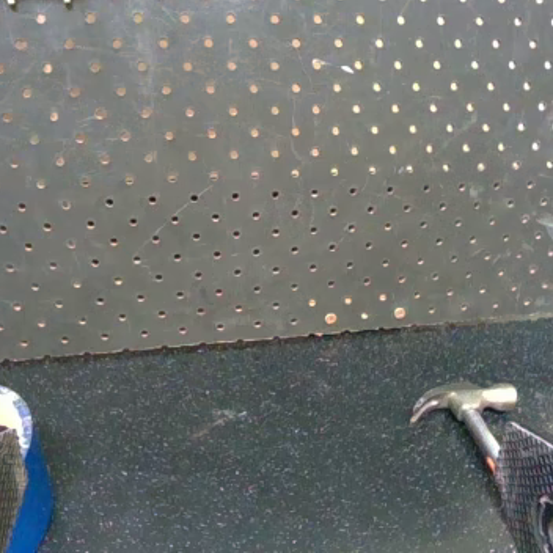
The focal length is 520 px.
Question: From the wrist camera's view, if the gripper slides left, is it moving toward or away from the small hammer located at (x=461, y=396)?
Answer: Away from.

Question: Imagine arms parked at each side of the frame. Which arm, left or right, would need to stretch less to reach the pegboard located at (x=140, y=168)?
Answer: Left.

